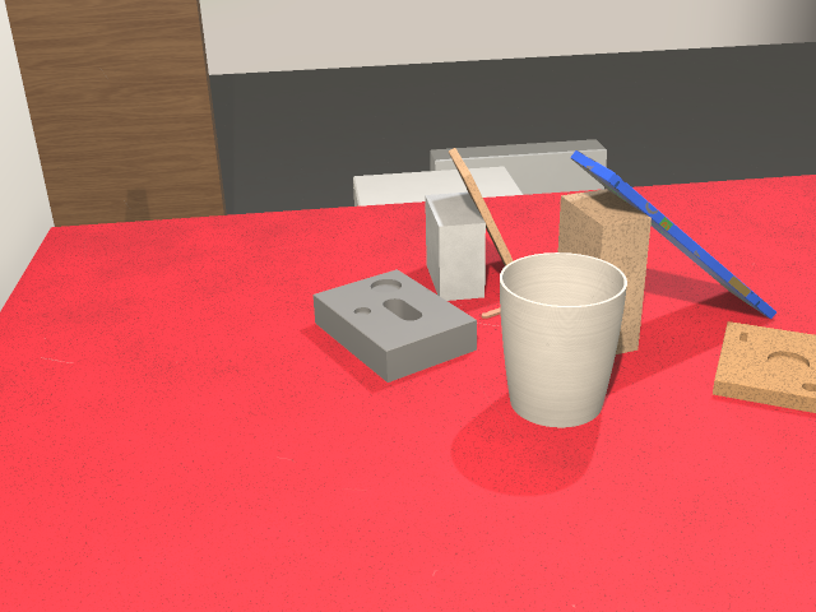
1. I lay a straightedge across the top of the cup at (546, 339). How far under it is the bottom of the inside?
8.6 cm.
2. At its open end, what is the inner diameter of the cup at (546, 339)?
7.4 cm.
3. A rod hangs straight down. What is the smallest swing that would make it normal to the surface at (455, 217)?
0 degrees.
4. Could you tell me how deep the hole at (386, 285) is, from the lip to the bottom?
0.4 cm.
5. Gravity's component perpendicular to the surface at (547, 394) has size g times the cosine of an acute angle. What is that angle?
83 degrees.
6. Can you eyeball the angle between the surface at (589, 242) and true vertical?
0 degrees.
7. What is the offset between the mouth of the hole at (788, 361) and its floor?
0.4 cm.
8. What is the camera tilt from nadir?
63 degrees.
